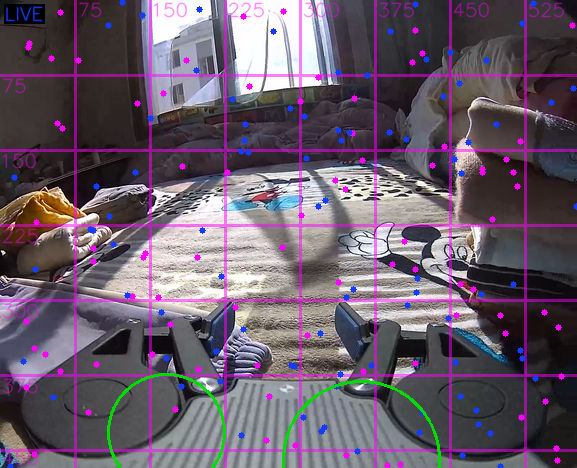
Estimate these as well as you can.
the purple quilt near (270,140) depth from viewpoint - 126 centimetres.
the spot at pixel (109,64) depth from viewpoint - 139 centimetres.
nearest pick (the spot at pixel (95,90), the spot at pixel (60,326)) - The spot at pixel (60,326).
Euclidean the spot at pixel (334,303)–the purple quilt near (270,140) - 117 centimetres.
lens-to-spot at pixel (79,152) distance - 165 centimetres.
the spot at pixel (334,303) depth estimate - 24 centimetres.
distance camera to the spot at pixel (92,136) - 163 centimetres.
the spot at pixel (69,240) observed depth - 38 centimetres.
